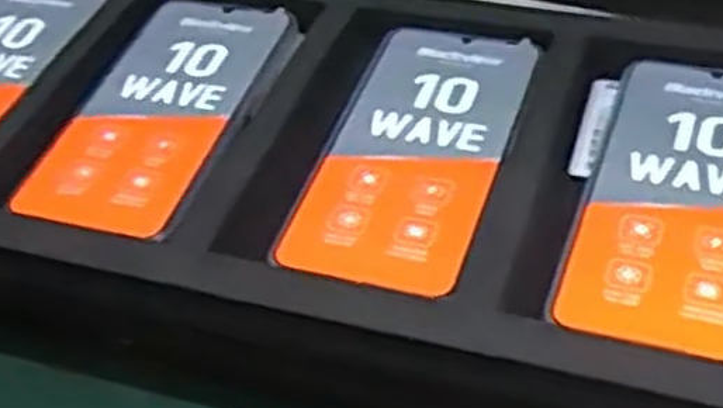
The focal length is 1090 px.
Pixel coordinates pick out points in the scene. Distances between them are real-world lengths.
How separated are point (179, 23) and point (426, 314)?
239 millimetres

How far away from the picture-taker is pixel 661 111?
485mm

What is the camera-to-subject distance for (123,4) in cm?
57.5

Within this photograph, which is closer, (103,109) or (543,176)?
(543,176)

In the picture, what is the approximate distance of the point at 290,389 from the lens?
0.455 m

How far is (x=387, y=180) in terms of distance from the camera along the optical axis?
1.519 ft

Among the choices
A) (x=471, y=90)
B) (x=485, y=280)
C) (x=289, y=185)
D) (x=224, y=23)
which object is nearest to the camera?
(x=485, y=280)

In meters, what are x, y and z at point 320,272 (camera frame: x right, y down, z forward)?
(-0.016, 0.027, 0.427)

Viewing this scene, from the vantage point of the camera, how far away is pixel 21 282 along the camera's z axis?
45.0 centimetres

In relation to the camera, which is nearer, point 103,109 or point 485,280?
point 485,280

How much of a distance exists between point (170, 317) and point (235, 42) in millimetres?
172

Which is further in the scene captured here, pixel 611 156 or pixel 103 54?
pixel 103 54

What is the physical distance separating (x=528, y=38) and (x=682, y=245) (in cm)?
14.8

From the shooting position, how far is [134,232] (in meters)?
0.452

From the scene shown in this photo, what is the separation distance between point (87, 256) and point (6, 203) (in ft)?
0.184

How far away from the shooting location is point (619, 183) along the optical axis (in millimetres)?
454

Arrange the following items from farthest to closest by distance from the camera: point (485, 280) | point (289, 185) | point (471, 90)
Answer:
point (471, 90) > point (289, 185) > point (485, 280)

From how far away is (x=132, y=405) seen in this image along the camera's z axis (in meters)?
0.475

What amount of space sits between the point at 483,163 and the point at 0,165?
8.36 inches

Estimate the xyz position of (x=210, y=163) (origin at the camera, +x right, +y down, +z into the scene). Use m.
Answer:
(-0.067, -0.018, 0.478)

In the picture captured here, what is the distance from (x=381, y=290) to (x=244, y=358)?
0.068 metres

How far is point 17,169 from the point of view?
0.480 metres

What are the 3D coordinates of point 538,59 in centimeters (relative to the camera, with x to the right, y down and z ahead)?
(8.3, -6.8, 51.6)
